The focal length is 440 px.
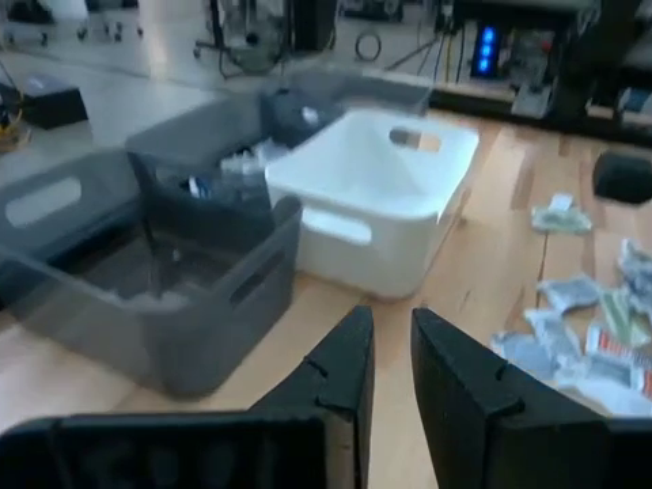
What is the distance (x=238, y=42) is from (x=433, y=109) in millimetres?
3372

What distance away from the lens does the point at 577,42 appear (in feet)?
1.960

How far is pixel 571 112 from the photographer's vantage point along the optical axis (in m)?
0.679

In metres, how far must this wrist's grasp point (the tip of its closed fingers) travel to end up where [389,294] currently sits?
0.244

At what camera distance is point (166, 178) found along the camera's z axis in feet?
1.294

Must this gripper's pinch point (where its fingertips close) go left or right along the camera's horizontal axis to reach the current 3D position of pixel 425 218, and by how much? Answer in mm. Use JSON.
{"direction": "right", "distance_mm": 53}

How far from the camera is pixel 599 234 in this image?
0.439 metres

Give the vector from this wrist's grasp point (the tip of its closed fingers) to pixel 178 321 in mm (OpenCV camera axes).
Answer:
(-93, 20, 124)

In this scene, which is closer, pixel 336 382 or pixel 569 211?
pixel 336 382

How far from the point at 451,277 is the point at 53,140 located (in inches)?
116.74

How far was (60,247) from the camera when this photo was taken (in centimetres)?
36.7

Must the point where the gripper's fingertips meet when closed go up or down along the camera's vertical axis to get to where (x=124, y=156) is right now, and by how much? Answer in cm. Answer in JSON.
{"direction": "up", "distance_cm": 9.6}

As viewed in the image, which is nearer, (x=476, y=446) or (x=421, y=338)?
(x=476, y=446)

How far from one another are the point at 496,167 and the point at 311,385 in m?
0.555

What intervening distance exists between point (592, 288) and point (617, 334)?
0.056 metres

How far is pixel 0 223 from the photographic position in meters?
0.324

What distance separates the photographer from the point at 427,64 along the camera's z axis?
3.490 m

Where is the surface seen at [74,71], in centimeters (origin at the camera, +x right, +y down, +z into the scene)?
(-202.1, -139.4, 366.9)

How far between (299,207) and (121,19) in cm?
536.6

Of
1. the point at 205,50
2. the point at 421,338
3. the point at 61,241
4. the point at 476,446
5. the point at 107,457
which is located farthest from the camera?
the point at 205,50

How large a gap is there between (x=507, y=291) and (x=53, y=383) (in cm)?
33.9

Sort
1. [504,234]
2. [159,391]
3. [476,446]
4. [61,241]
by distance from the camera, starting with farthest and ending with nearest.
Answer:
1. [504,234]
2. [61,241]
3. [159,391]
4. [476,446]

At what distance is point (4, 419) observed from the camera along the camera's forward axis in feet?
0.871

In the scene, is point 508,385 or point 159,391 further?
point 159,391

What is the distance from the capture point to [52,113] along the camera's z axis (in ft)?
9.285

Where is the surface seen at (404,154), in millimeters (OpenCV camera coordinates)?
(87, -100, 486)

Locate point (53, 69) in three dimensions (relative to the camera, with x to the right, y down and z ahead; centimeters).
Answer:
(-218.4, -140.4, 367.7)
